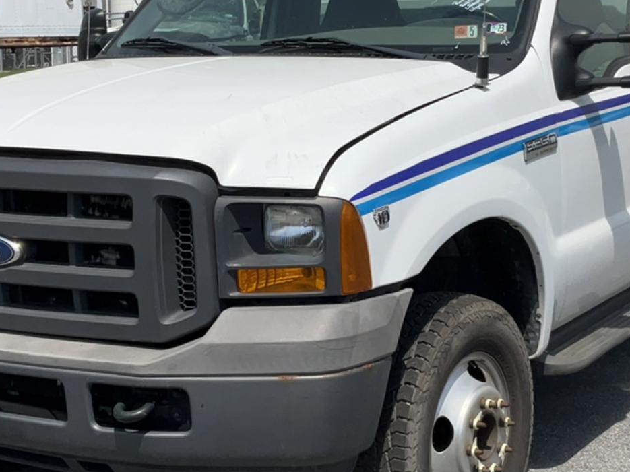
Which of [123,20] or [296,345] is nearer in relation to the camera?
[296,345]

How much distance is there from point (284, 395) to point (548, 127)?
5.05 feet

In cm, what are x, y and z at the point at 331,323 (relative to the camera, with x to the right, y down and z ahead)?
(4, 23, 348)

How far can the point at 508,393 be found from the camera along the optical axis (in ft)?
13.9

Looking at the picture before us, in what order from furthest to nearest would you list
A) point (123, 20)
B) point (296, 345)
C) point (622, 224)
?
1. point (123, 20)
2. point (622, 224)
3. point (296, 345)

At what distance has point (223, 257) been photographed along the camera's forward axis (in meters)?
3.51

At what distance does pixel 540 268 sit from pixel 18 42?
59.7ft

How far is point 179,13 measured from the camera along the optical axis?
5381 millimetres

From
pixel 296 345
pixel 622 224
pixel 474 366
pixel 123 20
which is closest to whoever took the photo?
pixel 296 345

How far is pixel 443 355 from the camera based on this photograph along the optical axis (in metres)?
3.83

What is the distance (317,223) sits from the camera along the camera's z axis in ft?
11.4

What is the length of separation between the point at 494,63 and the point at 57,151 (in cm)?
152

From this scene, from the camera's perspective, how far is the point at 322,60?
4.51 metres

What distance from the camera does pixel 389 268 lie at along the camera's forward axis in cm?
363

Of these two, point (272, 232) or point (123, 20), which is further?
point (123, 20)

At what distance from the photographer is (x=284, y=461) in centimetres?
352

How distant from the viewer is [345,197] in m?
3.49

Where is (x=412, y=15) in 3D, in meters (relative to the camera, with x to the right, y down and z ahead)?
(0.35, -0.78, 4.75)

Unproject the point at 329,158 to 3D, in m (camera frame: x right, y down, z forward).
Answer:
(0.04, -0.20, 3.54)

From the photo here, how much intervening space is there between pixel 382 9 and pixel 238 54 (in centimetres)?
54

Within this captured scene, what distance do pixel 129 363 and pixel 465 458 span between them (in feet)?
3.63

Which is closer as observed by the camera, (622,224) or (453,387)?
(453,387)

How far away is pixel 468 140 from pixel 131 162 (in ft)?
3.45
